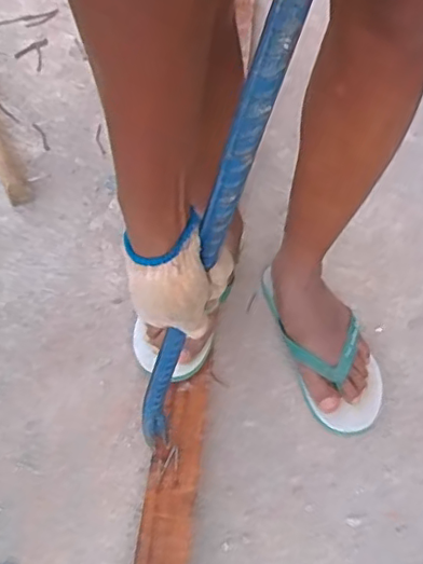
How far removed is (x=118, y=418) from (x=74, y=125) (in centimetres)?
53.6

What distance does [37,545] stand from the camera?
0.698 metres

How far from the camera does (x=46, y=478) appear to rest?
74.1 centimetres

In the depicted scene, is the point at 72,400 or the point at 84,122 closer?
the point at 72,400

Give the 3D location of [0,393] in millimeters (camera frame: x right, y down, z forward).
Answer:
(-270, 142, 784)

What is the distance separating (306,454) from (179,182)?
434 millimetres

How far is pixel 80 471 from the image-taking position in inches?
29.47

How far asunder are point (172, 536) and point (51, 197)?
543mm

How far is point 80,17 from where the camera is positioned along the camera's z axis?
379 mm

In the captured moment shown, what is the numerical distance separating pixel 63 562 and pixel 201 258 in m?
0.416

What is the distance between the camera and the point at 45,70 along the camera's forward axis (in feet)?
3.785

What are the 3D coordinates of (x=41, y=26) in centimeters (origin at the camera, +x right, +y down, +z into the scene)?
(-34.5, -51.9, 123.3)

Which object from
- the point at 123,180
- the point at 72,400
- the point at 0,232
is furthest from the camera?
the point at 0,232

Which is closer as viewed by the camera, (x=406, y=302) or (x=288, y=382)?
(x=288, y=382)

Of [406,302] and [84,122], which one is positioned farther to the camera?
[84,122]

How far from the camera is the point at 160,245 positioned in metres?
0.475

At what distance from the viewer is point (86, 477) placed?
0.745 meters

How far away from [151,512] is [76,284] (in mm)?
332

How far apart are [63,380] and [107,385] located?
5.8cm

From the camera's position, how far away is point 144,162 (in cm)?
45.1

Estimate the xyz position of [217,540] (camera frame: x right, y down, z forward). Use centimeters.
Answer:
(0.7, 29.8, 70.7)

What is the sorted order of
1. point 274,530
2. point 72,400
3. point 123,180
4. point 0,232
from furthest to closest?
point 0,232, point 72,400, point 274,530, point 123,180

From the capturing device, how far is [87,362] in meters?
0.821
